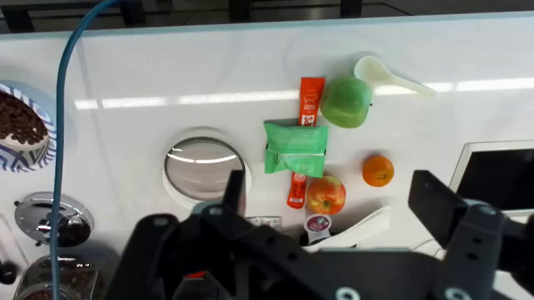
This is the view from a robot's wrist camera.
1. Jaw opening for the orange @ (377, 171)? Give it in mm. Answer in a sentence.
Side to side, the width of the orange @ (377, 171) is about 54 mm.
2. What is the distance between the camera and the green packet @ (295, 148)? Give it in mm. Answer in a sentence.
The distance between the lens and the green packet @ (295, 148) is 502 mm.
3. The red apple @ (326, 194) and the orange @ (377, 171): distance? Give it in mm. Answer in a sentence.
The orange @ (377, 171) lies at a distance from the red apple @ (326, 194) of about 96 mm.
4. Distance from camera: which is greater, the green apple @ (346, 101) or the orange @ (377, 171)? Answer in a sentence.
For the green apple @ (346, 101) versus the orange @ (377, 171), the deeper object is the orange.
